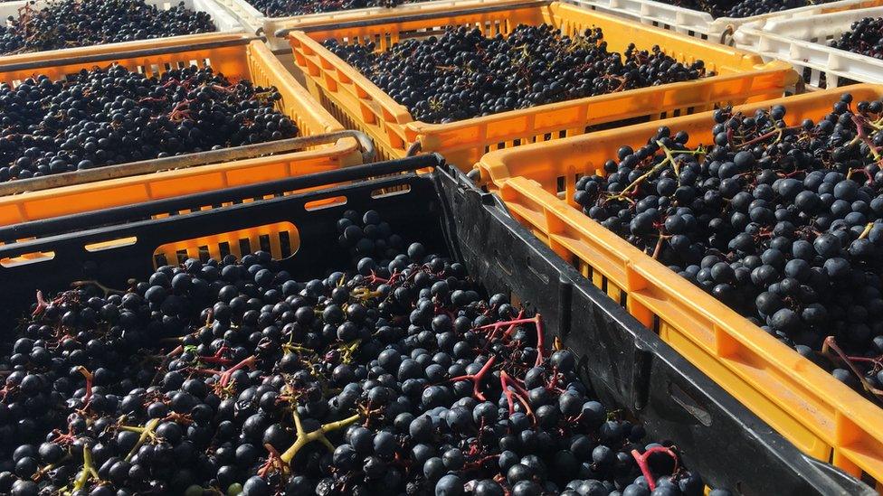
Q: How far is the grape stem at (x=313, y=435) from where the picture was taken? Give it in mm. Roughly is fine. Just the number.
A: 498
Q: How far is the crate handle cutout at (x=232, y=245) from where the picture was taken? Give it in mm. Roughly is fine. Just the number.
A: 671
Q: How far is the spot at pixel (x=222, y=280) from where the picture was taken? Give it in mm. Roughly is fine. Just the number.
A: 637
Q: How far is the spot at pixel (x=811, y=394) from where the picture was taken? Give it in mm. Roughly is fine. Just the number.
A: 460
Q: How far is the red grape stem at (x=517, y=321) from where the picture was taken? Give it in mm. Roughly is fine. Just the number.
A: 576
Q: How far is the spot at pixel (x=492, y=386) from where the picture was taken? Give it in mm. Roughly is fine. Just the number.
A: 552
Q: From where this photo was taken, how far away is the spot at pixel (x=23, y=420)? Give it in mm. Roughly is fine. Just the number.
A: 540
